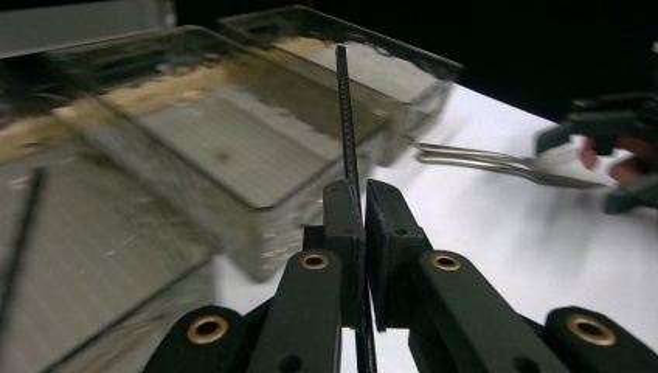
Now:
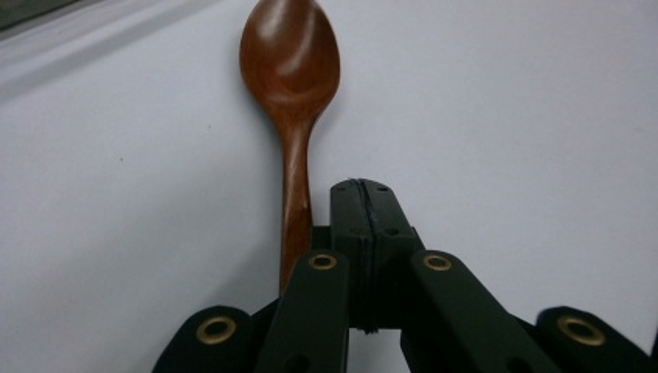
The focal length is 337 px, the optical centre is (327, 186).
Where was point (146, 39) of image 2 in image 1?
out of view
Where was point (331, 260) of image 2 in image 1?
on the gripper
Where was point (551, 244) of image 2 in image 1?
out of view
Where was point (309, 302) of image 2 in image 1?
on the gripper
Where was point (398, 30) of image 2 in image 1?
out of view
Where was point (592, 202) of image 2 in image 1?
out of view
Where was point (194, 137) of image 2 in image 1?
out of view
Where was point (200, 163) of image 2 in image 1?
out of view
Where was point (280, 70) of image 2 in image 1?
out of view
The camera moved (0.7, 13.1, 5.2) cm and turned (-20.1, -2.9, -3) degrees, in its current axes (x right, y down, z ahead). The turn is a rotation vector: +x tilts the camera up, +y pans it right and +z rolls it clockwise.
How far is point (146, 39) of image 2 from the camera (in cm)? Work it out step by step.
In image 1: out of view, so can't triangulate
Estimated depth: about 14.9 cm
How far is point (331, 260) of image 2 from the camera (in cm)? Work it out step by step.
In image 1: it moves with the camera, so can't triangulate
Estimated depth: about 7.0 cm
